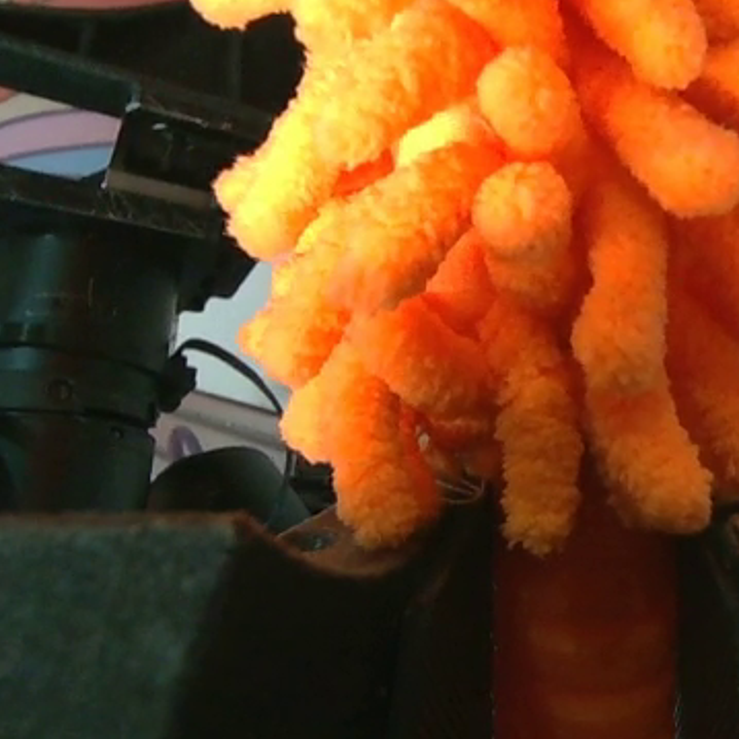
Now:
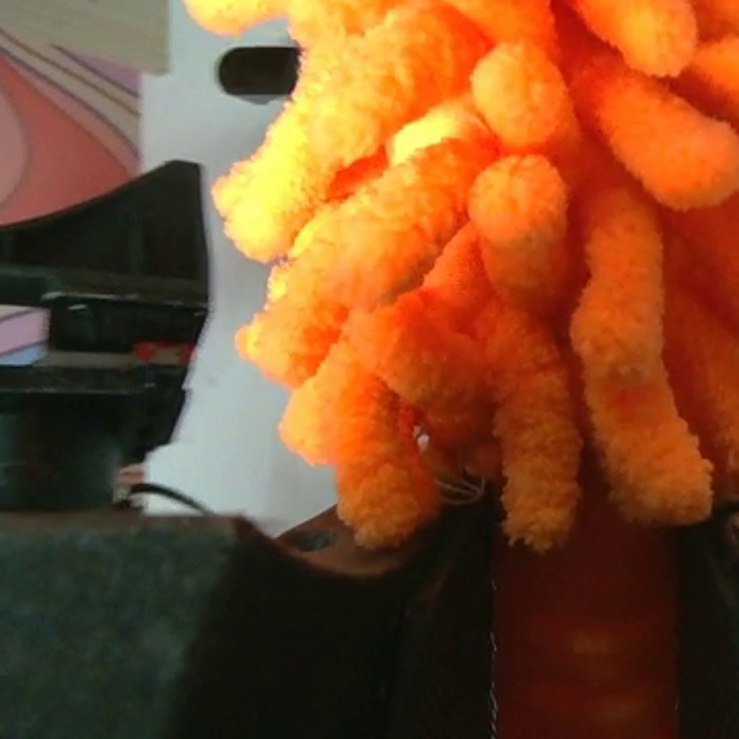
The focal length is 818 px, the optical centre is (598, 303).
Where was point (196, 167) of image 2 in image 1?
out of view
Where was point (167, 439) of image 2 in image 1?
[231, 294]
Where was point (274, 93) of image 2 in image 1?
out of view
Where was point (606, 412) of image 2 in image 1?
moved
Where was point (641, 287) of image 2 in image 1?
moved
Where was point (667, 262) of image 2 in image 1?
moved
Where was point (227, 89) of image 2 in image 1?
out of view
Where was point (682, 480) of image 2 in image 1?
moved
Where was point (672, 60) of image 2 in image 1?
moved
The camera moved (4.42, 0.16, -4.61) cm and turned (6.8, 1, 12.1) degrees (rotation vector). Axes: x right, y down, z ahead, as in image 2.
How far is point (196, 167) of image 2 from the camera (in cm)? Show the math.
In image 1: out of view, so can't triangulate
Estimated depth ≈ 33.7 cm
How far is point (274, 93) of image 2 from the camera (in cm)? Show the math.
In image 1: out of view, so can't triangulate
Estimated depth ≈ 44.2 cm
